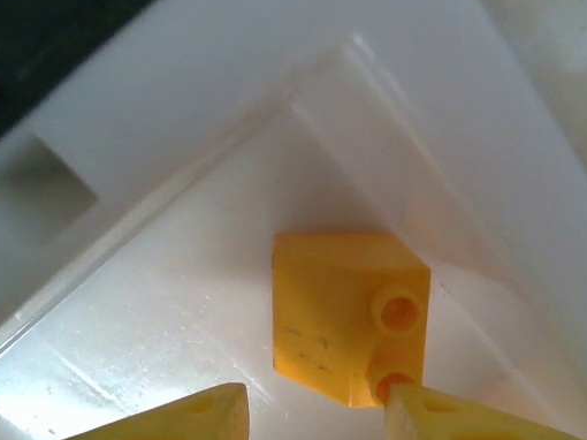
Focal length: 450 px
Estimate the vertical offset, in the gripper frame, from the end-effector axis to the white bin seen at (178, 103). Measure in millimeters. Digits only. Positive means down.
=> -54
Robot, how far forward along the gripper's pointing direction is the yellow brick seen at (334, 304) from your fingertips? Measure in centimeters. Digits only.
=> 1.0
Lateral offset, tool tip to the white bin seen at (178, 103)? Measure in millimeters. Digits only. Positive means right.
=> -33
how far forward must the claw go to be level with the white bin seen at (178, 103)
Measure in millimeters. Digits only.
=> 39
